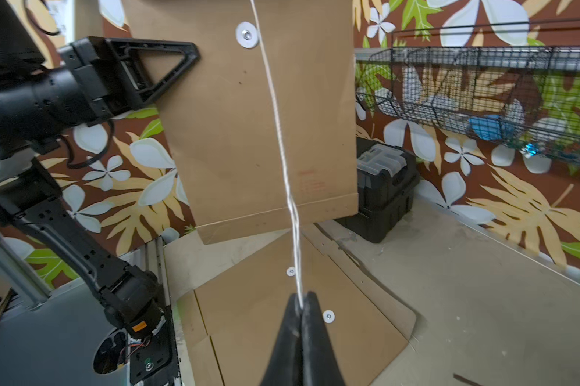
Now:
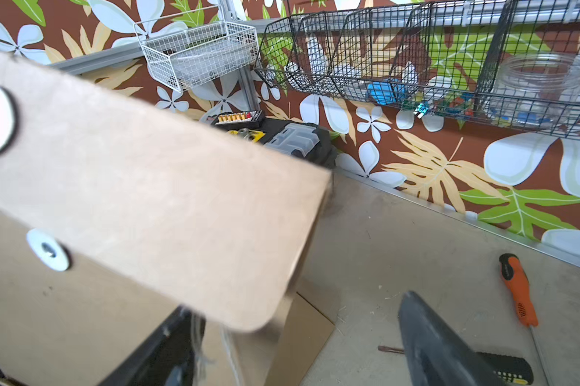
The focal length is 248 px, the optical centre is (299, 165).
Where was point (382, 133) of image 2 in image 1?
[473, 166]
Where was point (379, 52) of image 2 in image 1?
[483, 88]
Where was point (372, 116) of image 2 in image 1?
[464, 148]
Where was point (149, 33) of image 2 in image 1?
hidden
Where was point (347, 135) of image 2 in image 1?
[431, 163]
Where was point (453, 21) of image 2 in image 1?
[577, 66]
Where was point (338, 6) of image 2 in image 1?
[443, 42]
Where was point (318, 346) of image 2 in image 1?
[391, 355]
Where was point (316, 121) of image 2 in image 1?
[400, 145]
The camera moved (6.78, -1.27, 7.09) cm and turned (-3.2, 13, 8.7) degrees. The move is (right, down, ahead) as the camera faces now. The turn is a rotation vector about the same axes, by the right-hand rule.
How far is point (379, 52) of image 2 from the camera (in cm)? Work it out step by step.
Match in image 1: (483, 88)
Lens distortion: small, but non-square pixels can throw off triangulation
Estimated depth ≈ 53.0 cm
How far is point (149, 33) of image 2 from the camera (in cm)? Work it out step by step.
Match in image 1: hidden, so can't triangulate
Estimated depth ≈ 64.9 cm
